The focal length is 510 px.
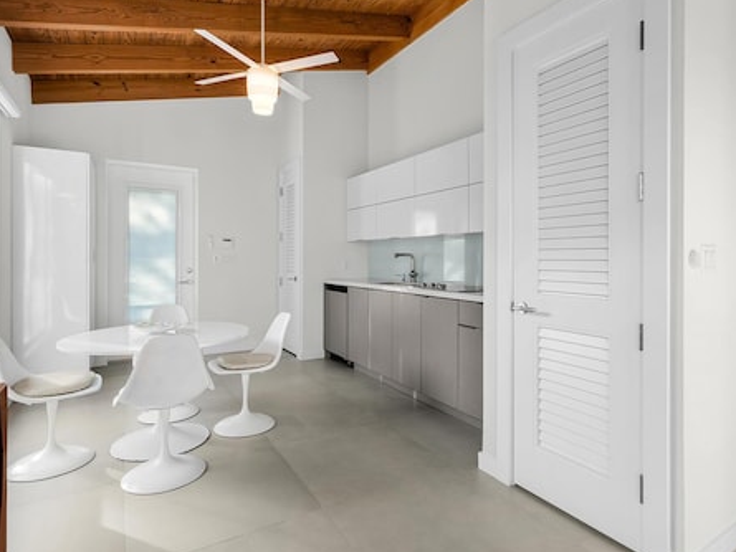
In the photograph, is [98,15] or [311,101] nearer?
[98,15]

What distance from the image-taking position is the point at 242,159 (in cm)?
596

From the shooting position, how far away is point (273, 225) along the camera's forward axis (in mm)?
6146

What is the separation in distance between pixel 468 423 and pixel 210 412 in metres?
1.90

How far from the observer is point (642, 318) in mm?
1876

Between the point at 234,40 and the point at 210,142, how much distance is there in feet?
4.48

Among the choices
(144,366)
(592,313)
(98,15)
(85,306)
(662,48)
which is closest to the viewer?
(662,48)

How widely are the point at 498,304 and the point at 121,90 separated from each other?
15.6ft

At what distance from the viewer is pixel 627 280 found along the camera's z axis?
1929 millimetres

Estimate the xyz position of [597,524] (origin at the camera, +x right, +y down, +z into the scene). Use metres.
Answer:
(0.96, 1.03, 2.09)

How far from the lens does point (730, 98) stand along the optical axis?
6.35 ft

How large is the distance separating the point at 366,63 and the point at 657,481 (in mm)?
5197

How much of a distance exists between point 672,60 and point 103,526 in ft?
9.68

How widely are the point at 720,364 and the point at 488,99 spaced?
163cm

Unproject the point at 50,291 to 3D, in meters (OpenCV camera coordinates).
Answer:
(-2.72, 0.13, 4.46)

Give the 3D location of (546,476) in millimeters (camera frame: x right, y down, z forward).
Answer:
(837, 936, 2352)

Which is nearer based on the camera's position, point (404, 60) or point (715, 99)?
point (715, 99)

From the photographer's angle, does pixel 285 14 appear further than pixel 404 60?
No

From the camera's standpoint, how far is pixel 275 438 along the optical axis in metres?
3.27

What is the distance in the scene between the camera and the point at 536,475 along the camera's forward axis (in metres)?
2.41

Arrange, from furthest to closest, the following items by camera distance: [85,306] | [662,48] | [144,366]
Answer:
[85,306], [144,366], [662,48]

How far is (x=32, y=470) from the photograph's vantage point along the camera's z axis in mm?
2775

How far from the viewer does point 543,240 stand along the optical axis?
2.31 metres
